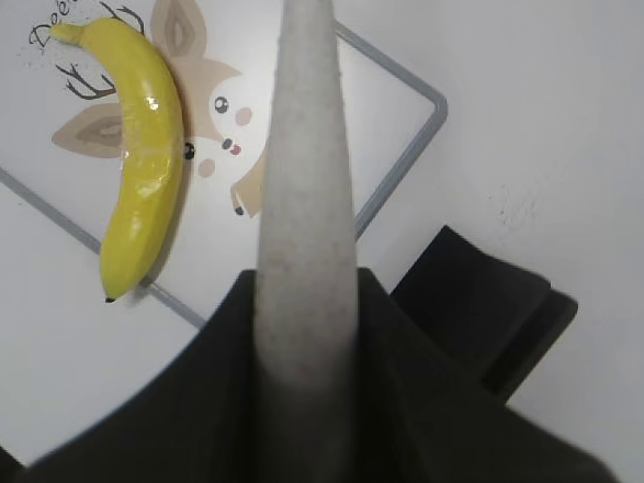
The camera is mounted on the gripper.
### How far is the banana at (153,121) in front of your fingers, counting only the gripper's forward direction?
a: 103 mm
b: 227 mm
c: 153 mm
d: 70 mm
b: 227 mm

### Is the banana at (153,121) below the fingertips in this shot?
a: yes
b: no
b: no

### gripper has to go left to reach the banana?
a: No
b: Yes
b: Yes

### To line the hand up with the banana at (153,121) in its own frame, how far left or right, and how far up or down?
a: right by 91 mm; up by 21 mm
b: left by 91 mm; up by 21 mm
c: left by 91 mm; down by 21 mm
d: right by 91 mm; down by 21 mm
c: left by 91 mm; down by 21 mm

